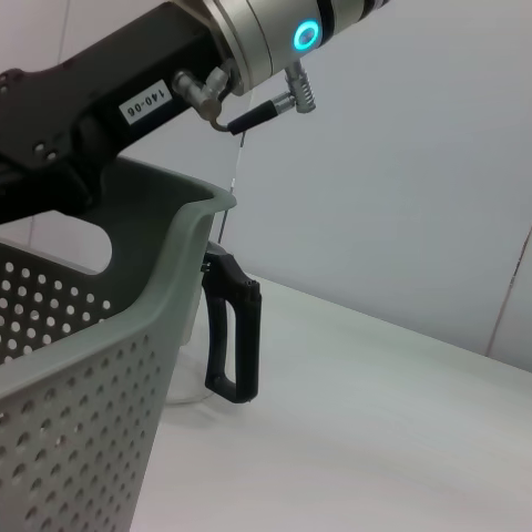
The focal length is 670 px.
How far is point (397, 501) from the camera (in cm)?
46.5
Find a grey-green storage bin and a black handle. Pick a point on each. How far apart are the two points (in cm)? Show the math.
Grey-green storage bin: at (54, 427), depth ≈ 20.7 cm
Black handle: at (226, 285), depth ≈ 48.5 cm
Difference across the image ≈ 4.3 cm
Depth difference = 48.5 - 20.7 = 27.8 cm
Total distance = sqrt(difference across the image^2 + depth difference^2) = sqrt(4.3^2 + 27.8^2) = 28.1 cm
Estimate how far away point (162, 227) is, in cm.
32.5
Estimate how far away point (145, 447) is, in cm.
30.3
